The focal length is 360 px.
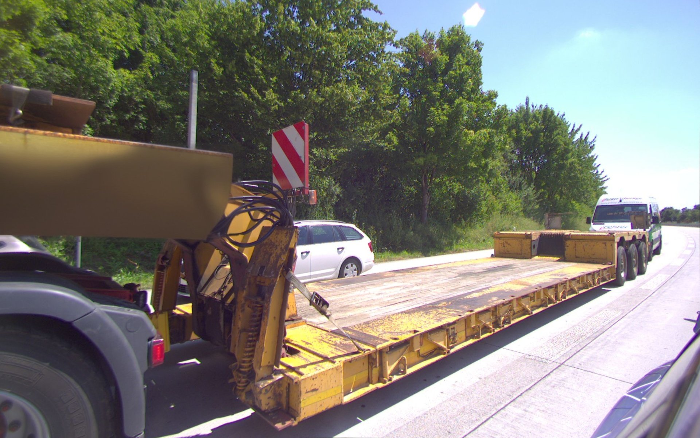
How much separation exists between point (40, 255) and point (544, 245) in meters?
10.1

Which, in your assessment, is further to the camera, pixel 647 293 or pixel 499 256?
pixel 499 256

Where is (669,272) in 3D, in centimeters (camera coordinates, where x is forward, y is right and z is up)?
(993, 890, -152)

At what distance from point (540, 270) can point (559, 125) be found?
3389 cm

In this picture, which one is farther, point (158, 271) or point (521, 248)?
point (521, 248)

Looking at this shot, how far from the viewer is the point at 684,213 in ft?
32.8

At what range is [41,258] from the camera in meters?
2.88

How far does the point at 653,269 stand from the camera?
34.9ft

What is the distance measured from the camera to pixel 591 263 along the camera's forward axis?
7.93 meters

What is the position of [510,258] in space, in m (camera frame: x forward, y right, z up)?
(8.78, 4.00, -1.01)

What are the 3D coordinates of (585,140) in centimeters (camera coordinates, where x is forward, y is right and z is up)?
(3951, 2619, 777)

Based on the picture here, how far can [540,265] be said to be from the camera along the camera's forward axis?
709cm

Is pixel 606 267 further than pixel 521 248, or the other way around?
pixel 521 248

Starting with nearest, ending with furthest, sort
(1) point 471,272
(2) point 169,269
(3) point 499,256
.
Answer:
(2) point 169,269
(1) point 471,272
(3) point 499,256

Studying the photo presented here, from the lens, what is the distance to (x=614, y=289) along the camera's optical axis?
7521mm

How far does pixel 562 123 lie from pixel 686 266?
27.2 meters

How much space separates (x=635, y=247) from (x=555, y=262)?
2.78 m

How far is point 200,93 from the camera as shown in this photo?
2405 mm

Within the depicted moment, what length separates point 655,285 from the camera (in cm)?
807

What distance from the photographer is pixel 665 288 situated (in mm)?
7769

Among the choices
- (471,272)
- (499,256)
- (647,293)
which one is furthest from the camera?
(499,256)

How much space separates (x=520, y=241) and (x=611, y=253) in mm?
1942

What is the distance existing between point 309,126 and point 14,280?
2.41 metres
